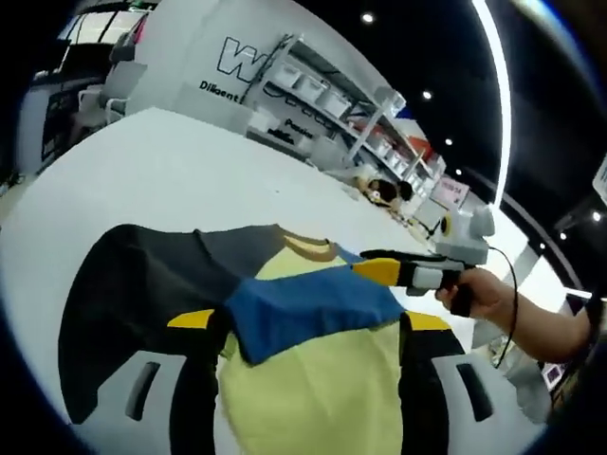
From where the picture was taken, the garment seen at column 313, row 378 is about 141 mm away.
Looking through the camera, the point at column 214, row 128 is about 738 mm away.
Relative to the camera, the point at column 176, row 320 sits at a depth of 81 mm.
